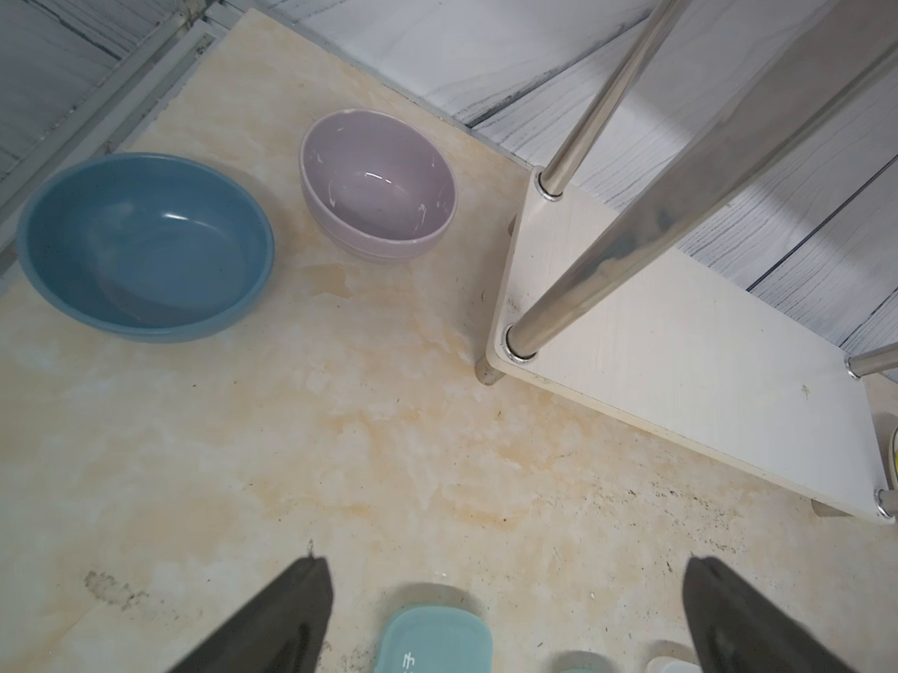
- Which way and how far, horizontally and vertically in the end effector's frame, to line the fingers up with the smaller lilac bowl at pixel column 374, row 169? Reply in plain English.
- The alignment correction needed for the smaller lilac bowl at pixel column 374, row 169 in the tool frame is 10.1 cm left and 7.0 cm up.
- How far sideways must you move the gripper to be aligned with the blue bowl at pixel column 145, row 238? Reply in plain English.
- Centering the tool tip on the blue bowl at pixel column 145, row 238 calls for a sideways translation of 23.0 cm left.
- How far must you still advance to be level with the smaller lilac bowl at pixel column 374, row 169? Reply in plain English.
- The approach-axis offset between the TCP and the smaller lilac bowl at pixel column 374, row 169 is 28.7 cm.
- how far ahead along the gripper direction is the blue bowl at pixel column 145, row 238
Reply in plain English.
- Along the tool axis, the blue bowl at pixel column 145, row 238 sits beyond the tool tip by 19.4 cm.
